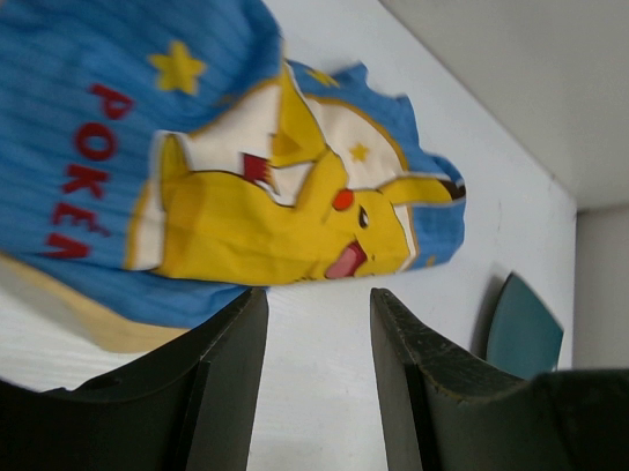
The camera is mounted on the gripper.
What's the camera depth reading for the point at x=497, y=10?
about 17.9 inches
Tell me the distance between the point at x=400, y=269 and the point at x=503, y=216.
about 11.0 inches
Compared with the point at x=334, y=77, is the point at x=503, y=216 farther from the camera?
yes
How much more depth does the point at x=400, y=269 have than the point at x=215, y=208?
about 5.8 inches
